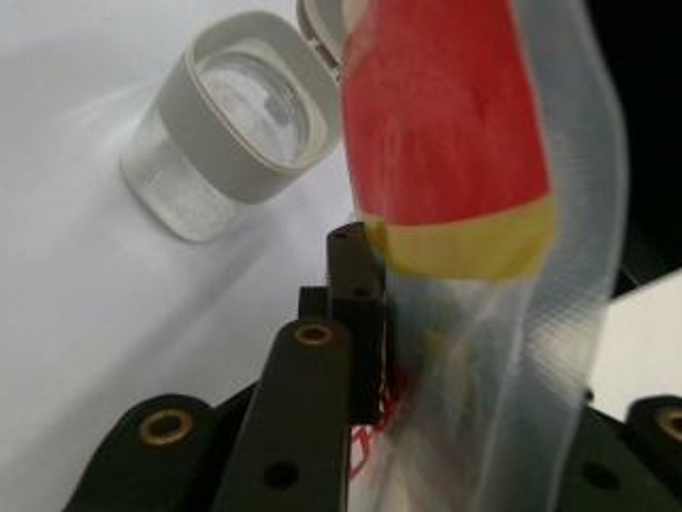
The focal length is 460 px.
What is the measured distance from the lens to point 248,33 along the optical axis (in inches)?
8.50

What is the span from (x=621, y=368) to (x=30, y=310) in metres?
0.231

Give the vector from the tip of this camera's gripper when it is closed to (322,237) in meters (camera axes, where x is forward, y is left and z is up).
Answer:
(0.216, 0.019, 0.019)

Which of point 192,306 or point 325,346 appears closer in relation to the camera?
point 325,346

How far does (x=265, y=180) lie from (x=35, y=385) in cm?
13.7

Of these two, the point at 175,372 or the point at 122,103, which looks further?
the point at 122,103

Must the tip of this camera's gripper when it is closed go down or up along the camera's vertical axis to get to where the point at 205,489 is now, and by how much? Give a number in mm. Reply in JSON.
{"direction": "down", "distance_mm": 22}

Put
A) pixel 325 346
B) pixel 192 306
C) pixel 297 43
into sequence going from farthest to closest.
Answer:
pixel 192 306, pixel 297 43, pixel 325 346

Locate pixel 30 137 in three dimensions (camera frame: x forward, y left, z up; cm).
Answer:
(22.7, 15.8, 6.0)

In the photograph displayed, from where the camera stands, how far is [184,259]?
26.0cm

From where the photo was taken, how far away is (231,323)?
0.267m

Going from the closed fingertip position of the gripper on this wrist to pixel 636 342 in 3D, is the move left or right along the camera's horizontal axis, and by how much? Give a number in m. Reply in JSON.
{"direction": "right", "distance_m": 0.070}

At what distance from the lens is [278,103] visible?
0.243 metres

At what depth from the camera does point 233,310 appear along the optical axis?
27.0cm

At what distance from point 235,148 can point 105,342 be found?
11.8cm

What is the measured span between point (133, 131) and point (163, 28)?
0.083m

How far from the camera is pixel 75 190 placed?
0.234 metres

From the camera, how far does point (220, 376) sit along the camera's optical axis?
0.831 ft

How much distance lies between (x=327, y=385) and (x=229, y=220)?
0.190 m

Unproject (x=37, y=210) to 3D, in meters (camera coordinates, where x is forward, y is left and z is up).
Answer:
(0.220, 0.150, 0.023)

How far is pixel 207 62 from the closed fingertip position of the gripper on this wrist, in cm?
14.9

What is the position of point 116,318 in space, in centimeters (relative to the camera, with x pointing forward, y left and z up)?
(22.8, 11.4, -3.2)

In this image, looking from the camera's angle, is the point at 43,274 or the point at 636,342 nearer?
the point at 636,342

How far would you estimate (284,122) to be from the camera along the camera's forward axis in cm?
24.4

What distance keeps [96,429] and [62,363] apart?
3.5 cm

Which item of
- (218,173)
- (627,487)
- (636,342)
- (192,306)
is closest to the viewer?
(627,487)

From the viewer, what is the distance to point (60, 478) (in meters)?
0.195
